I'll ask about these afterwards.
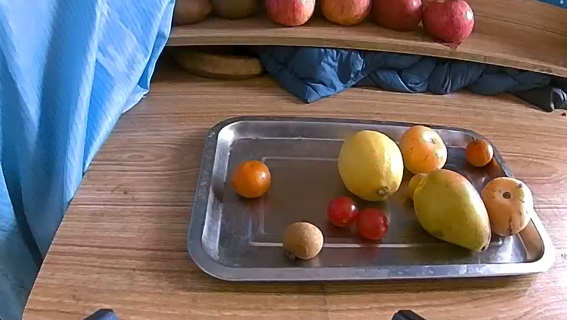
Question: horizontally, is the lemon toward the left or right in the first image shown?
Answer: right

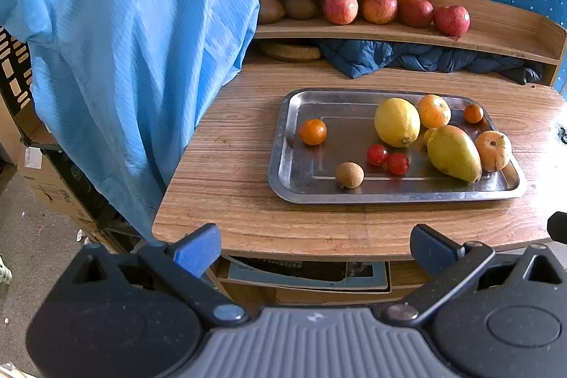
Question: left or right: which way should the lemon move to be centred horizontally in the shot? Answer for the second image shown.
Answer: left

